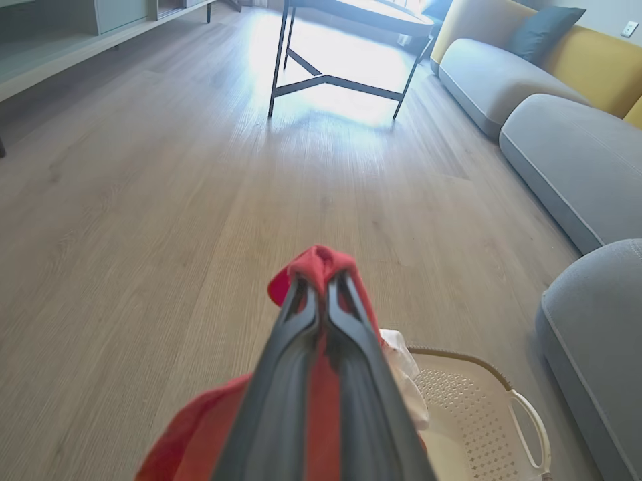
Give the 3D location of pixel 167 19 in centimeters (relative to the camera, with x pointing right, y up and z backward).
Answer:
(-69.3, 99.9, -142.9)

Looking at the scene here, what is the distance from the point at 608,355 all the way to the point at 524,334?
0.822ft

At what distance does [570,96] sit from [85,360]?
2164 millimetres

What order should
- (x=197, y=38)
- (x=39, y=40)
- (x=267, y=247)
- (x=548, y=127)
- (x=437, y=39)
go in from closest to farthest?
(x=267, y=247), (x=39, y=40), (x=548, y=127), (x=197, y=38), (x=437, y=39)

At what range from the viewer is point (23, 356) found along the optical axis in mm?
533

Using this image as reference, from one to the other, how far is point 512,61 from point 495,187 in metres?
1.08

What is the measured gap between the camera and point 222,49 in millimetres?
1805

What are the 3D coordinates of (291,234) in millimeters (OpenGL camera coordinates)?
(-82, 16, -875)

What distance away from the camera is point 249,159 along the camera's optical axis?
1085 millimetres

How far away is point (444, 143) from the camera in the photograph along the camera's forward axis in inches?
61.69

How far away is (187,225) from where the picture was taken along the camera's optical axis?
814mm

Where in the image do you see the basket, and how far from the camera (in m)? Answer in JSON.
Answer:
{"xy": [475, 401], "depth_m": 0.549}

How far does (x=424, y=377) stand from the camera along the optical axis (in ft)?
1.85

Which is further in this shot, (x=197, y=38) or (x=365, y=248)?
(x=197, y=38)

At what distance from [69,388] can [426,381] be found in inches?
22.93

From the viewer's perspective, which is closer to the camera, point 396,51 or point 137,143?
point 137,143

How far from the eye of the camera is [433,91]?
2209mm

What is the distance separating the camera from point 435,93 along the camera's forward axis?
219.2 cm
